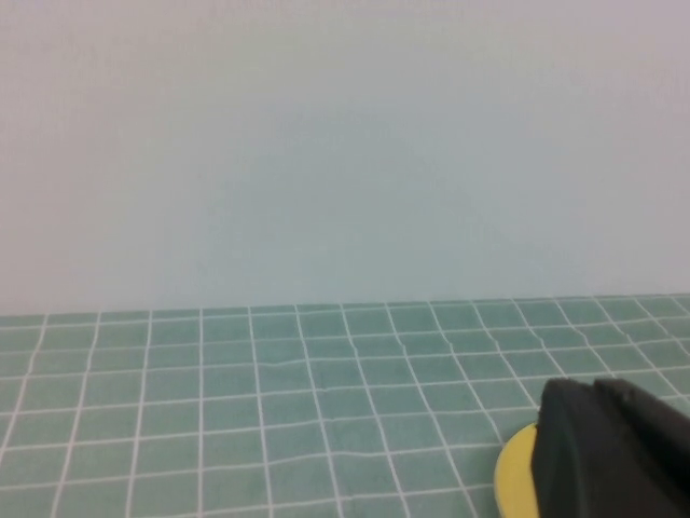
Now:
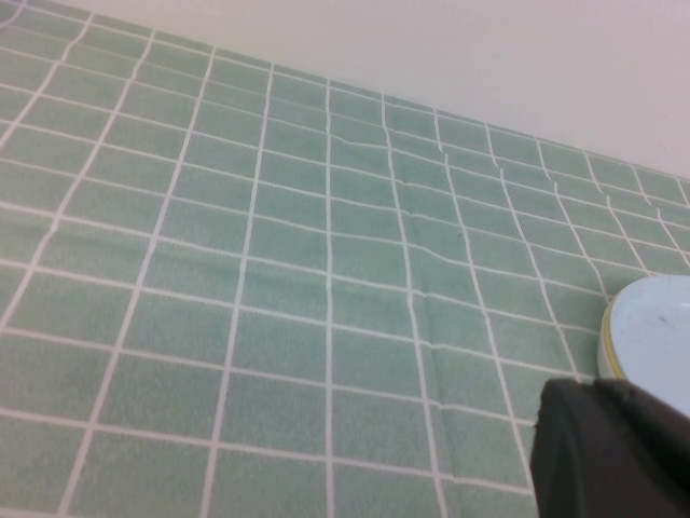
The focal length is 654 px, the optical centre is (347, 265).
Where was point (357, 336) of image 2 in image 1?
out of view
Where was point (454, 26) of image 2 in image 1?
[335, 245]
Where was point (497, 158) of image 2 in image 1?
[400, 334]
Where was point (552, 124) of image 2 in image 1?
[440, 288]
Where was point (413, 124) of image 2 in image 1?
[325, 326]
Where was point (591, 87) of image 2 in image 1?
[459, 255]
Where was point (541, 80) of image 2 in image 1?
[418, 261]
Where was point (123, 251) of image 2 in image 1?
out of view
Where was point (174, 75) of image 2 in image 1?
[121, 352]
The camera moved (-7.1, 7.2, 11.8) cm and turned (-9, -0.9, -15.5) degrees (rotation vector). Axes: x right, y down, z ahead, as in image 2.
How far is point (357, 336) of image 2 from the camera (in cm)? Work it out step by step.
Same point in image 1: out of view, so can't triangulate
Depth ~ 34.2 cm
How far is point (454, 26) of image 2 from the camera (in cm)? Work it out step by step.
Same point in image 1: (335, 245)
Lens distortion: small
Without the rotation = (335, 245) rotated by (9, 0.9, 15.5) degrees = (365, 141)
Shift in y = 141 - 26 = 115 px
Pixels from centre = 141 - 265 = -124 px
Depth = (focal length * move down - pixels from centre * move ahead) / shift = (654 * 7.2 - (-124) * 11.8) / 115 = (4708.8 - (-1463.2)) / 115 = 6172 / 115 = 53.7 cm
